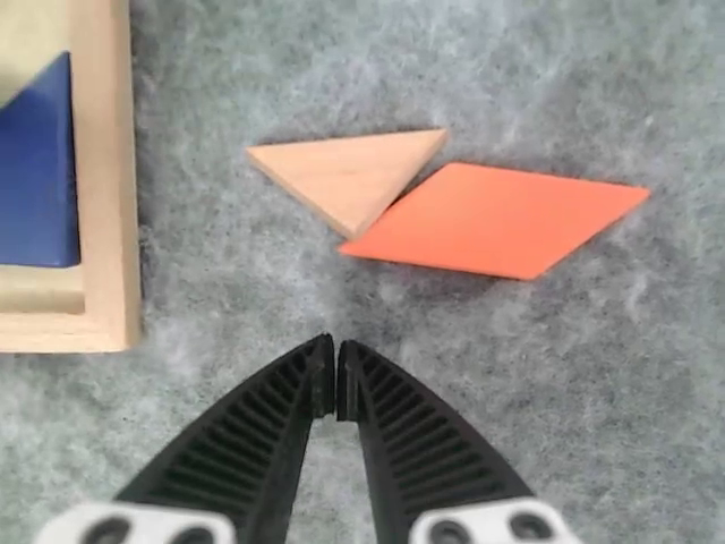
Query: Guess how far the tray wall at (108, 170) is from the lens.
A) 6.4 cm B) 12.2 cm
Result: B) 12.2 cm
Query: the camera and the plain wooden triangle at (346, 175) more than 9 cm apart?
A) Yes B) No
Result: A) Yes
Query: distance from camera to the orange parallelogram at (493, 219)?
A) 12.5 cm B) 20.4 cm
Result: A) 12.5 cm
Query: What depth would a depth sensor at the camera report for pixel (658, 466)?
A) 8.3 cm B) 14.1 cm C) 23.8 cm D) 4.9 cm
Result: B) 14.1 cm
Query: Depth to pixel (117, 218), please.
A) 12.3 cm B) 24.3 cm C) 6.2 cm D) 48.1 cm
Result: A) 12.3 cm
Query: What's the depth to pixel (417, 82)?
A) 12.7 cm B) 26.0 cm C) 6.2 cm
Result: A) 12.7 cm
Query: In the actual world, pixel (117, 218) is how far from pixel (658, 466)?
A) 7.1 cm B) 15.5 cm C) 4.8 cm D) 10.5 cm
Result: B) 15.5 cm
